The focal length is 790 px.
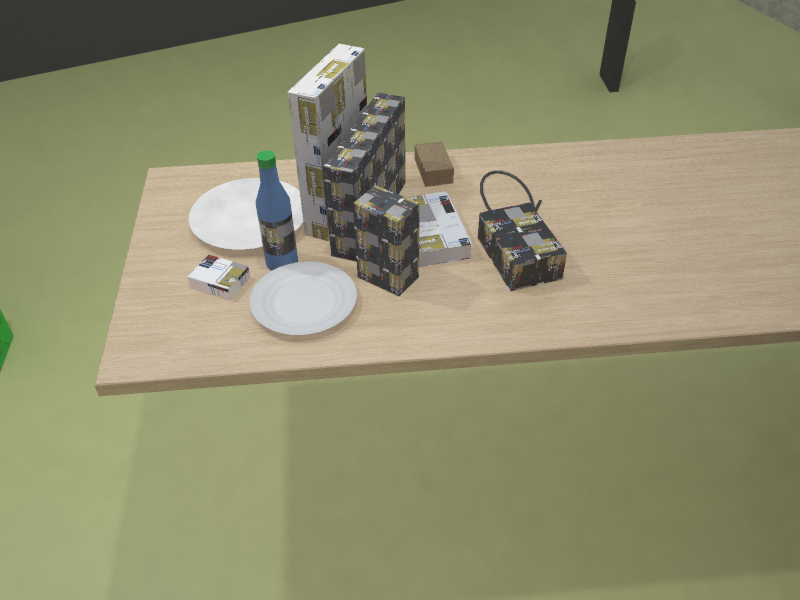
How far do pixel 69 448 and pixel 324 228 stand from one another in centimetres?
109.0

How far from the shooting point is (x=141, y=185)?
9.702 feet

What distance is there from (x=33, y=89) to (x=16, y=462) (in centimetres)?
208.7

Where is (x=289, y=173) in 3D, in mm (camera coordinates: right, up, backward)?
(-234, 267, -1663)

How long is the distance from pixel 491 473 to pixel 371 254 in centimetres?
88.4

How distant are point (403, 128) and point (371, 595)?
103.6cm

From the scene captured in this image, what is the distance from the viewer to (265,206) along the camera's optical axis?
1.34 m

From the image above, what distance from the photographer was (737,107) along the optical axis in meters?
3.31

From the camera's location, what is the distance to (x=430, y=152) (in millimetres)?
1645

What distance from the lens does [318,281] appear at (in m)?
1.41

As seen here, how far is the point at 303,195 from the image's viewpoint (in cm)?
144.3

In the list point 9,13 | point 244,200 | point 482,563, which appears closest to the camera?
point 244,200

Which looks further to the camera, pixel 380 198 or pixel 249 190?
pixel 249 190

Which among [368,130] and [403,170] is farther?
[403,170]

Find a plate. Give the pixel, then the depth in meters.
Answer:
(235, 214), 1.555 meters

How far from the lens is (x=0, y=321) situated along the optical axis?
230.6 centimetres

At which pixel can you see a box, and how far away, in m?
(387, 239), 1.309 m

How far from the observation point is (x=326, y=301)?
1370mm

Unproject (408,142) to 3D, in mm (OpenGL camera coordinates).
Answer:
(34, 630, -3149)
